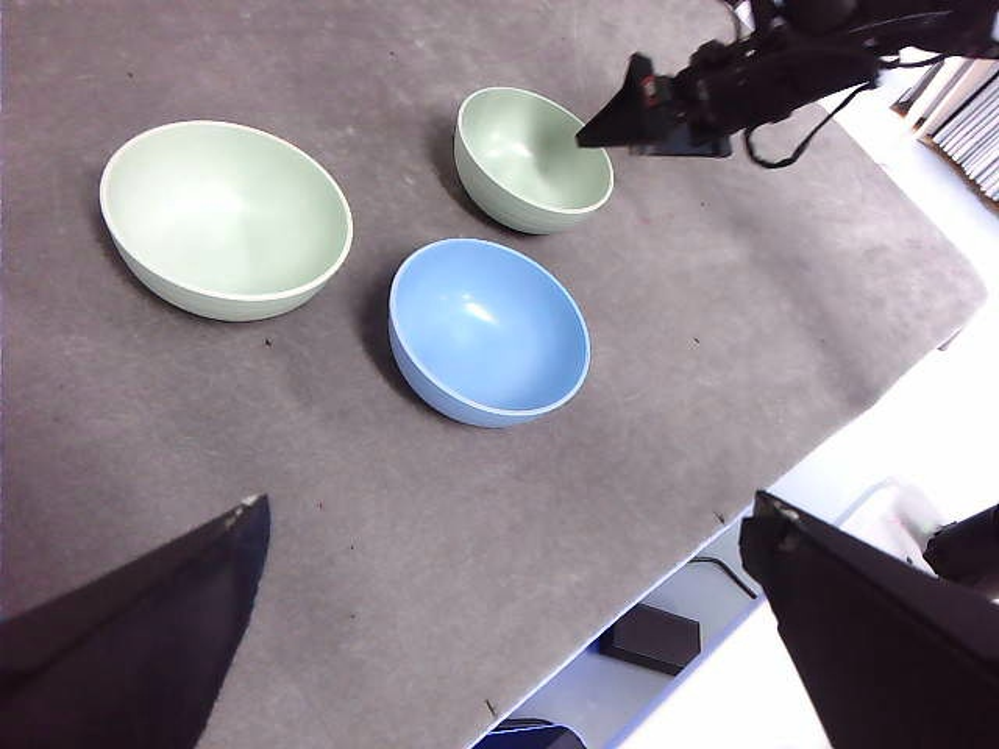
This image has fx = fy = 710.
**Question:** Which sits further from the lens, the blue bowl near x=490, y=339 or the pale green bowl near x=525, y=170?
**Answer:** The pale green bowl

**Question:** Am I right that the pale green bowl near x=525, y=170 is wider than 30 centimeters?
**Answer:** Nope

